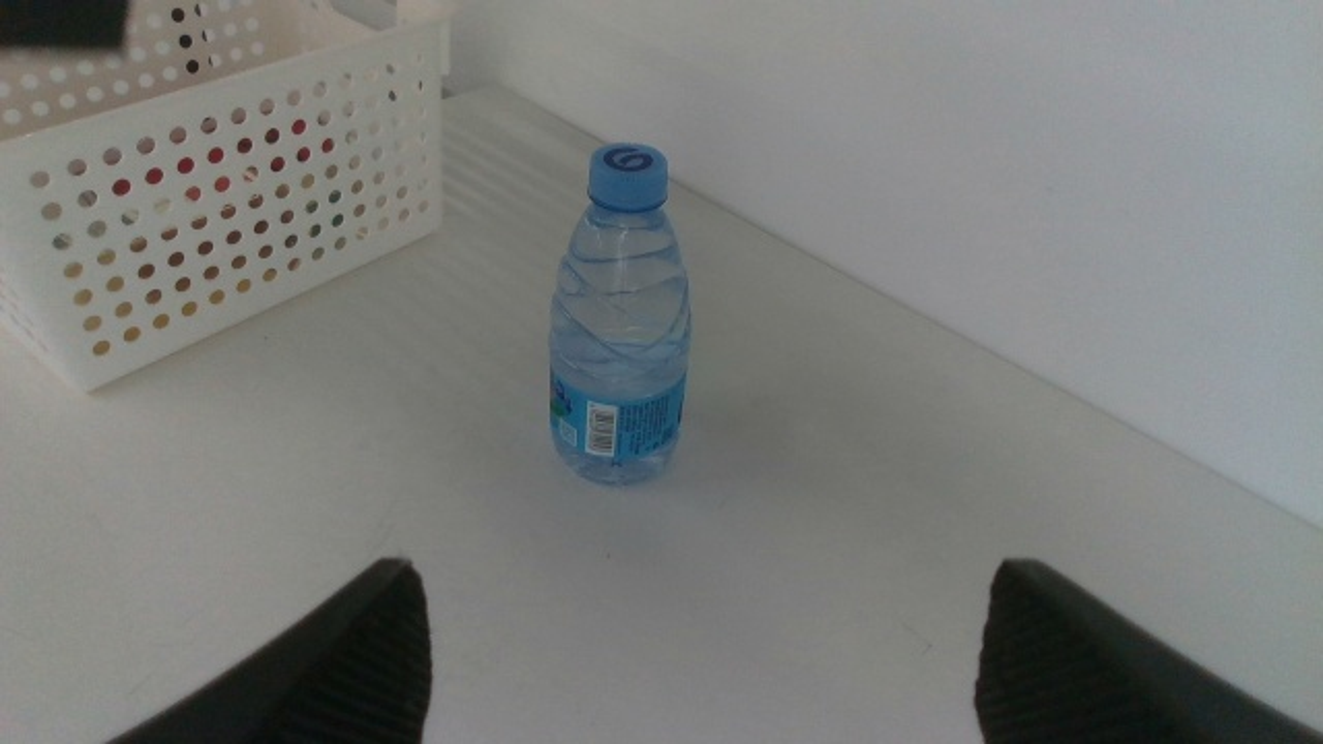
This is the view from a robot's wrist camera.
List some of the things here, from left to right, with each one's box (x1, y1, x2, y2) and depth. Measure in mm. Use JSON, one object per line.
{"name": "white plastic basket", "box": [0, 0, 449, 391], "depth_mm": 437}
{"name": "blue plastic water bottle", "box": [550, 143, 690, 484], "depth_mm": 398}

